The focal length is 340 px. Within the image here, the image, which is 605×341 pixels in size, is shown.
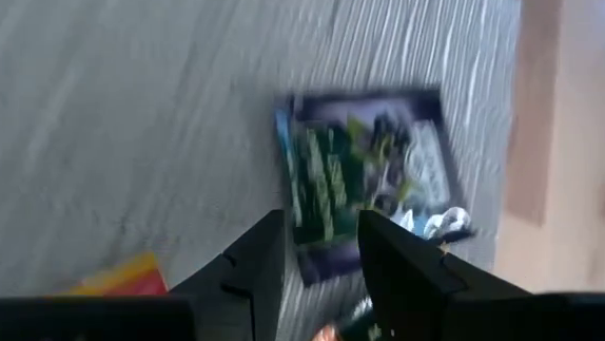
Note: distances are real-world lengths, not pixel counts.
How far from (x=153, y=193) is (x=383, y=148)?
8.2cm

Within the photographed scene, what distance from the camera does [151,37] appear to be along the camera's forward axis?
11.4 centimetres

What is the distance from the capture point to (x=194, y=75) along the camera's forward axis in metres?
0.117

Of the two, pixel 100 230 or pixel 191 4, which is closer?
pixel 100 230

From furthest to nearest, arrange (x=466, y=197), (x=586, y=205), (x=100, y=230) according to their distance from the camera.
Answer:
(x=586, y=205)
(x=466, y=197)
(x=100, y=230)

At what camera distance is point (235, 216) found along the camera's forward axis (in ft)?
0.374

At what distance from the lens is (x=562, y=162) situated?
17.5 cm

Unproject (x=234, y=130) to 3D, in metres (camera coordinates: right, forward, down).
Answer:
(-0.024, 0.119, -0.014)

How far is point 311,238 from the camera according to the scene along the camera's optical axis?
0.116 meters

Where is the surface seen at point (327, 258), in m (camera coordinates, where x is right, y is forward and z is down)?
(0.008, 0.117, 0.030)

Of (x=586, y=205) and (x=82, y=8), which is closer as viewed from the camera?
(x=82, y=8)

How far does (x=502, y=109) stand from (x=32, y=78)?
191mm

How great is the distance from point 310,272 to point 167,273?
0.150 feet

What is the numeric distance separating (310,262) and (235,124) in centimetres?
5.4

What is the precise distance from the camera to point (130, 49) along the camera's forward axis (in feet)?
0.363

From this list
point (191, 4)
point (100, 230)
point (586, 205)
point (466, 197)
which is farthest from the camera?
point (586, 205)

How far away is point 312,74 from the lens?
133 millimetres

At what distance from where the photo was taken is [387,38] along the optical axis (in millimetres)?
149

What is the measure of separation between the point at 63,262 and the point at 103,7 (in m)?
0.081

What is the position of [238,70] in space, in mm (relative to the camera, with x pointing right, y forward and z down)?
(-23, 123, -36)

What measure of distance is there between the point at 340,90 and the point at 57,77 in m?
0.097

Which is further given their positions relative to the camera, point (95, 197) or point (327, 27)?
point (327, 27)

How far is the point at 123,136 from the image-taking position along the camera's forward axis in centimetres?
10.6
